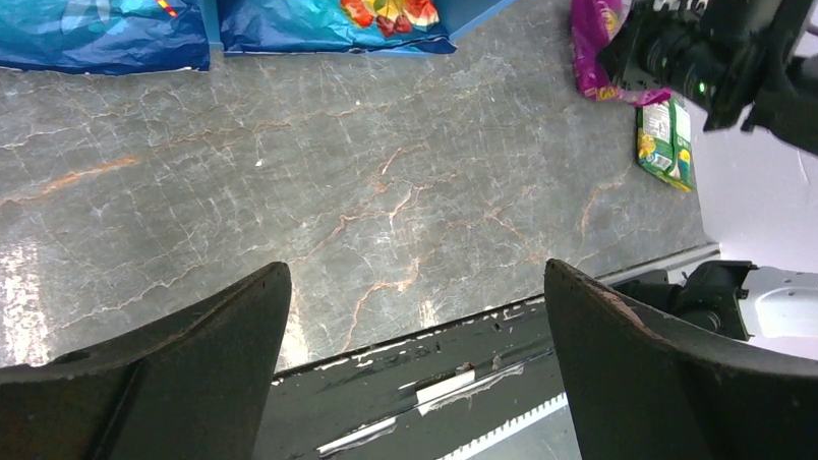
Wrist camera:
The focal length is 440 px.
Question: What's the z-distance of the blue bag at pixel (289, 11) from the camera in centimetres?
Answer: 31.7

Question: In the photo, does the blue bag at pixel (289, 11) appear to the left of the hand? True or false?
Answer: true

